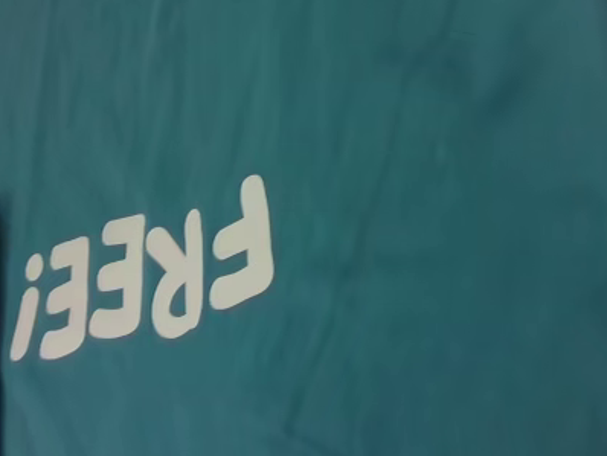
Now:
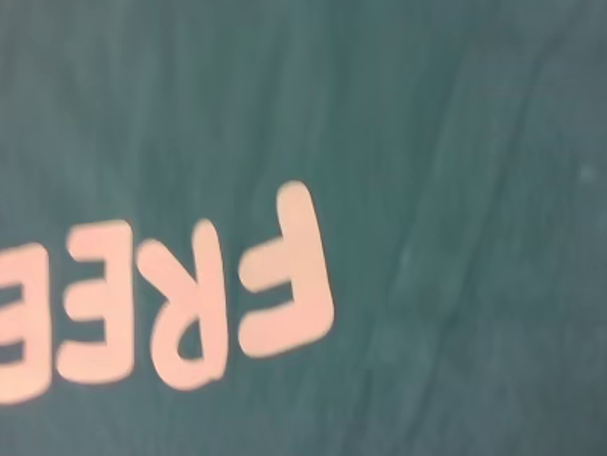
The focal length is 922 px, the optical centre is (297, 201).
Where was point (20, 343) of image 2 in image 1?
[67, 313]
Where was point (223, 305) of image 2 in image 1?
[201, 273]
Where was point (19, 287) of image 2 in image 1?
[68, 270]
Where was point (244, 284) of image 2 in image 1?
[216, 255]
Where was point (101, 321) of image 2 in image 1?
[121, 291]
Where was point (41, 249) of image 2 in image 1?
[86, 240]
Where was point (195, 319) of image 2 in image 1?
[182, 284]
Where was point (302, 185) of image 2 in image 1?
[259, 177]
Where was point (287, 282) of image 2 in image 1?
[244, 252]
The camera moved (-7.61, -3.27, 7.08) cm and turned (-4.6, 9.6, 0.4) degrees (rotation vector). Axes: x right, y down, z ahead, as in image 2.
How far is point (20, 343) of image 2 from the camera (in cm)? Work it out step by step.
In image 1: (67, 313)
Lens distortion: small
Without the rotation = (67, 313) rotated by (4.6, -9.6, -0.4) degrees = (-103, 245)
Disparity in x = -103 - 20 = -123 px
Pixels from centre = -103 - 297 = -400 px
Depth = (focal length × move right - pixels from centre × move ahead) / disparity = (922 × (-7.61) - (-400) × 7.08) / (-123) = (-7016.42 - (-2832)) / (-123) = -4184.42 / (-123) = 34.0 cm
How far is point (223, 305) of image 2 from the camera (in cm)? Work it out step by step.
In image 1: (201, 273)
Lens distortion: small
Without the rotation = (201, 273) rotated by (4.6, -9.6, -0.4) degrees = (41, 201)
Disparity in x = 41 - 223 = -182 px
Pixels from centre = 41 - 297 = -256 px
Depth = (focal length × move right - pixels from centre × move ahead) / disparity = (922 × (-7.61) - (-256) × 7.08) / (-182) = (-7016.42 - (-1812.48)) / (-182) = -5203.94 / (-182) = 28.6 cm
